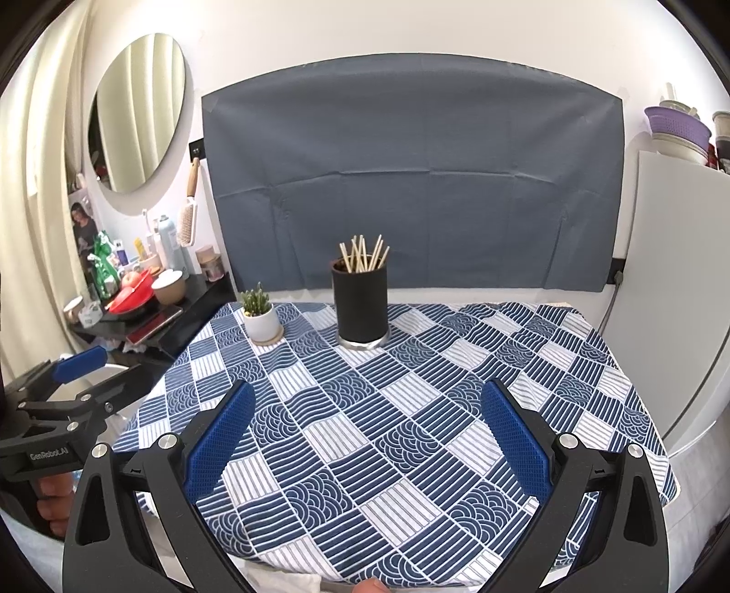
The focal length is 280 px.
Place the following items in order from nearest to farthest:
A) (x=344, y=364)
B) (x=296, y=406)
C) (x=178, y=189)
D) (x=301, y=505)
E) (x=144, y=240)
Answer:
(x=301, y=505) → (x=296, y=406) → (x=344, y=364) → (x=178, y=189) → (x=144, y=240)

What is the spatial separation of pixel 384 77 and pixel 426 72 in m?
0.097

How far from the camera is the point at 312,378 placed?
1.618ft

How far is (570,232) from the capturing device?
0.595m

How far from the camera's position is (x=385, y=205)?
0.643m

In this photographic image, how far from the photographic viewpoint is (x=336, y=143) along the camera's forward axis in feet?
1.902

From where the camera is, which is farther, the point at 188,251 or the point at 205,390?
the point at 188,251

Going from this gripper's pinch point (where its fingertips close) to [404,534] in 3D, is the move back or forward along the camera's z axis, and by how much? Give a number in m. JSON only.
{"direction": "forward", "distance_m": 0.115}

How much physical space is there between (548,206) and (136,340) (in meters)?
1.069

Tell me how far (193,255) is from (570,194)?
3.694 ft

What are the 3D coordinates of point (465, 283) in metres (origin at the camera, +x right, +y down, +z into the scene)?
(0.274, -0.057, 0.720)

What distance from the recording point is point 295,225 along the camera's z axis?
695 mm

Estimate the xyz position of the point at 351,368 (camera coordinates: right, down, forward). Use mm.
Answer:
(-23, 120, 515)

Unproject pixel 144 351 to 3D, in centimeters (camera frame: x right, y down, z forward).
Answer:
(-60.6, 13.0, 59.5)

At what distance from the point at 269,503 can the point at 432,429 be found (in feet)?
0.845

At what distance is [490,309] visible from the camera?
638mm

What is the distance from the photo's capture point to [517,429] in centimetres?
7.7

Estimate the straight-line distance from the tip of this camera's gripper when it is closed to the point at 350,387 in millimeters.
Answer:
361

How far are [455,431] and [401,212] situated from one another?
49.6cm

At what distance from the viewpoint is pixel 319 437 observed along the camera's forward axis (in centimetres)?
37.8

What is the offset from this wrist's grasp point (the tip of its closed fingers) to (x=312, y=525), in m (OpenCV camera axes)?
(-0.063, 0.233, 0.130)

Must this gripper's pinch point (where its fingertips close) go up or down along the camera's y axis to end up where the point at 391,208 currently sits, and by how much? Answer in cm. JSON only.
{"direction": "up", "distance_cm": 26.6}

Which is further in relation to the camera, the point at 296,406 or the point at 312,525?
the point at 296,406

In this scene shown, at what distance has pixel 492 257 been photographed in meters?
0.672

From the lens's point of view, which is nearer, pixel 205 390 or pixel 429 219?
pixel 205 390

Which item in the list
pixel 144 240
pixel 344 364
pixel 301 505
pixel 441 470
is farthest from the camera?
pixel 144 240

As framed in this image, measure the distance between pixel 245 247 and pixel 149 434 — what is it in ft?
1.843
